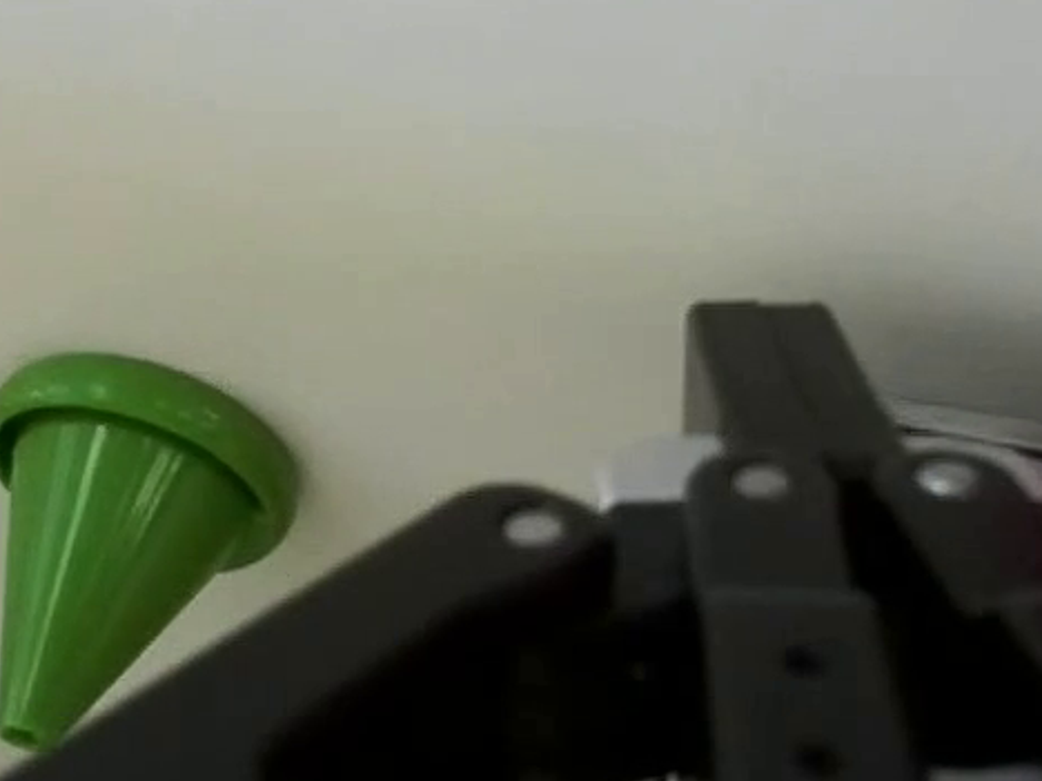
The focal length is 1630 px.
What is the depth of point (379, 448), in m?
0.338
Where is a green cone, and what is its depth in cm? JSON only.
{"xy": [143, 463], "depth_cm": 33.1}
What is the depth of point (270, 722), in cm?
9.9
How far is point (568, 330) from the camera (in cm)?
29.3
